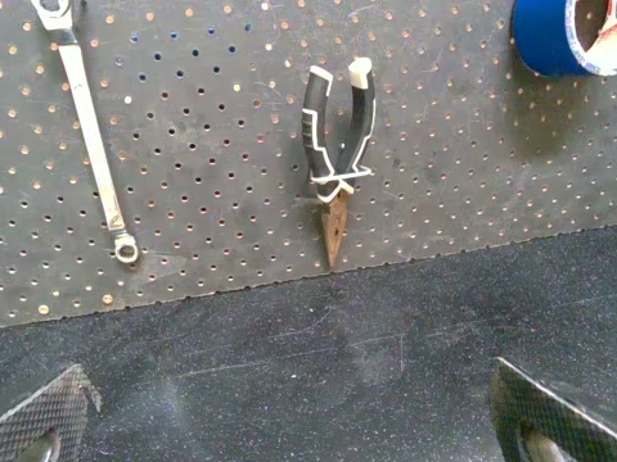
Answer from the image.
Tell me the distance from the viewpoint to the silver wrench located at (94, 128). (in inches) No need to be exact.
around 11 in
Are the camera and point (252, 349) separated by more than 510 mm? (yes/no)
no
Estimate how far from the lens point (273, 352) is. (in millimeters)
around 302 mm
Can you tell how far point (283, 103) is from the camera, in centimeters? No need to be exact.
around 31 cm
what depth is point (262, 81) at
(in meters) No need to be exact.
around 0.30 m
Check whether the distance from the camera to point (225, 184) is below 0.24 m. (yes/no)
no
